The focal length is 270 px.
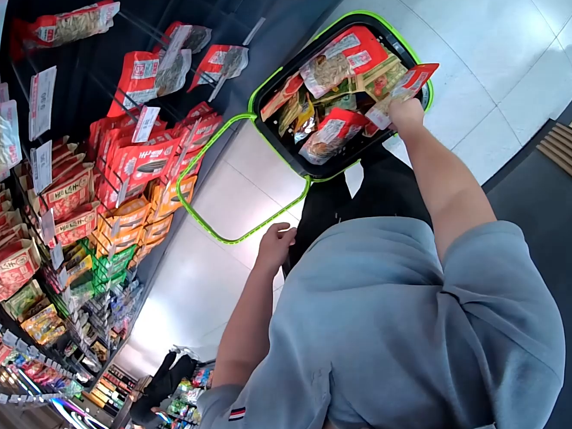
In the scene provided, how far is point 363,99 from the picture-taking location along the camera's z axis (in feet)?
2.383

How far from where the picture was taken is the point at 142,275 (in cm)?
206.4

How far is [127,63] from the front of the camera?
1.599 feet

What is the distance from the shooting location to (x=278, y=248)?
1.824ft

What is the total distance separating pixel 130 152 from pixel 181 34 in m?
0.428

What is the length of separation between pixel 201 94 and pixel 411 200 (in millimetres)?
983

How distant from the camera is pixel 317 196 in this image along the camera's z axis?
94.4 cm

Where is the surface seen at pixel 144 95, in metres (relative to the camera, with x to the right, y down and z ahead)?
(-0.401, -0.331, 0.614)

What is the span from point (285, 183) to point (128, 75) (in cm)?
92.5

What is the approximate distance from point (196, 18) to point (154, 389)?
11.024 feet

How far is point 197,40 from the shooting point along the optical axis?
2.861 feet

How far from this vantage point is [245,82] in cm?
101.5

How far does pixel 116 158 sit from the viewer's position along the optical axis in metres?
0.652

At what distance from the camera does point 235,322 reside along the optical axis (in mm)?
446

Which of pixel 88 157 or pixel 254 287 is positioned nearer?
pixel 254 287

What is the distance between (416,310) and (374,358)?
0.061 metres

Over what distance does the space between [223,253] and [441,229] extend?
170.5cm

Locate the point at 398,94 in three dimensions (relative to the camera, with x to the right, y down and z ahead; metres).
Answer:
(0.273, -0.286, 0.550)

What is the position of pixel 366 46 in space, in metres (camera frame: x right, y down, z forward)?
(0.216, -0.448, 0.585)
